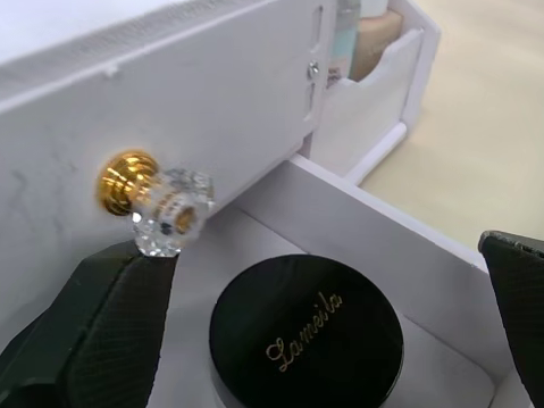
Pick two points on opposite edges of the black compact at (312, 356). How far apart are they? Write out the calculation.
Physical span ~ 4.6 cm
Opposite edges: (221, 294), (382, 404)
Span in pixels = sqrt((382 - 221)**2 + (404 - 294)**2) = 195 px
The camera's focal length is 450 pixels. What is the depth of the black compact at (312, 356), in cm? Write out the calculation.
Depth = focal length * physical span / span in pixels = 450 * 4.6 / 195 = 10.6 cm
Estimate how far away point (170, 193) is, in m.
0.084
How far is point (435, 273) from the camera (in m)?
0.135
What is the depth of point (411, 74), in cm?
23.1
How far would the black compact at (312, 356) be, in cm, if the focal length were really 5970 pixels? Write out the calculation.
Depth = focal length * physical span / span in pixels = 5970 * 4.6 / 195 = 140.8 cm
